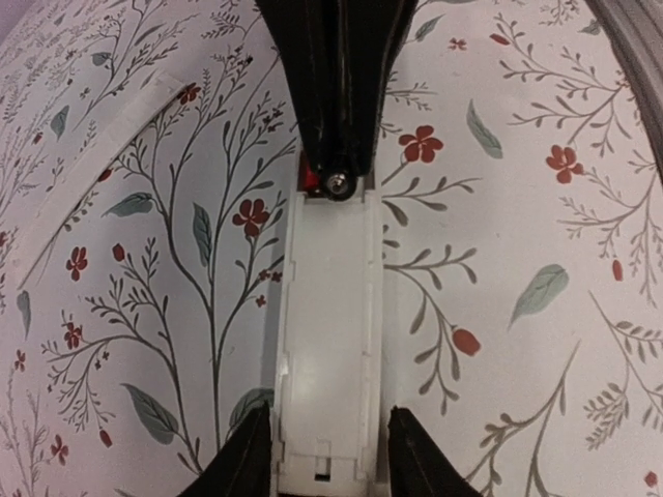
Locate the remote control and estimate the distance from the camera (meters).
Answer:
(326,331), 0.093 meters

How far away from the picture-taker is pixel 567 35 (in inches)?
5.79

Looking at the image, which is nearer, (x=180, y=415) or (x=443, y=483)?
(x=443, y=483)

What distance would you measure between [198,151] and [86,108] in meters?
0.115

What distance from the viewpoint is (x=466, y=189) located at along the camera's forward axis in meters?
0.126

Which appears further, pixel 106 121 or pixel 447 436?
pixel 106 121

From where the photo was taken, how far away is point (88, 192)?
15.7 cm

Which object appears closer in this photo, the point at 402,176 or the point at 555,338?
the point at 555,338

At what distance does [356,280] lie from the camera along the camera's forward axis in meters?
0.097

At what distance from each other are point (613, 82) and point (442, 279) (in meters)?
0.151

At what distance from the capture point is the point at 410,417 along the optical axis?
8.4 cm

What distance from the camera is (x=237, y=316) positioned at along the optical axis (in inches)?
4.85

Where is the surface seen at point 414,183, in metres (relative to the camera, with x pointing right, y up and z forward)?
(0.032, 0.023, 0.130)

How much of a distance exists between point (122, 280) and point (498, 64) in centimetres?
20.2

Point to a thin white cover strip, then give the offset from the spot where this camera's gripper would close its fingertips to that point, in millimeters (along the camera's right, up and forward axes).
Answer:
(93, 155), offset (-131, 101, 69)

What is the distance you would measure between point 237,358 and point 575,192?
5.74 inches

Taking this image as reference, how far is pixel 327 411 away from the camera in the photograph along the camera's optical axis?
3.40 inches

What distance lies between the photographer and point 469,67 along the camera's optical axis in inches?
5.74

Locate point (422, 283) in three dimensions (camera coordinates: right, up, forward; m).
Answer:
(0.032, -0.013, 0.117)
